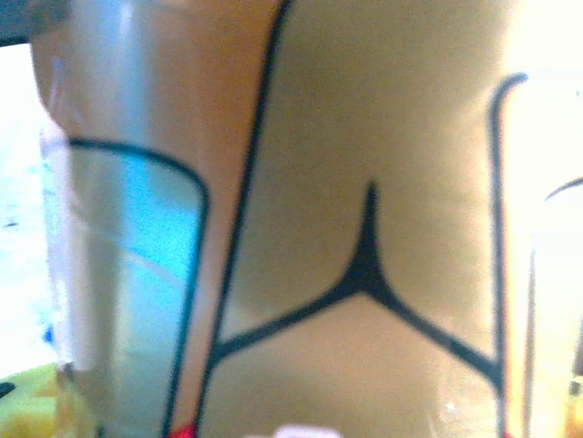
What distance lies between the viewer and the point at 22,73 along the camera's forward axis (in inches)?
16.18

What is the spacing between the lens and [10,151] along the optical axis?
0.998ft

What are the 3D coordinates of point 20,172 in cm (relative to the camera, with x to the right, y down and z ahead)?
(-23.0, -3.9, 29.8)

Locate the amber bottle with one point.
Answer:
[364,182]

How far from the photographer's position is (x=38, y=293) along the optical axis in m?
0.300

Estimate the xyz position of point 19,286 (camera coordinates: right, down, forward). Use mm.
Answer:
(-231, 58, 298)

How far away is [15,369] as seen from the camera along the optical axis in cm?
26.8

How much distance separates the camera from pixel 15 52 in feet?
1.390

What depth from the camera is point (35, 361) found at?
0.274 metres

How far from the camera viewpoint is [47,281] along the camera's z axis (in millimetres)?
305

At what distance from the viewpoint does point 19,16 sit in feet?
1.370
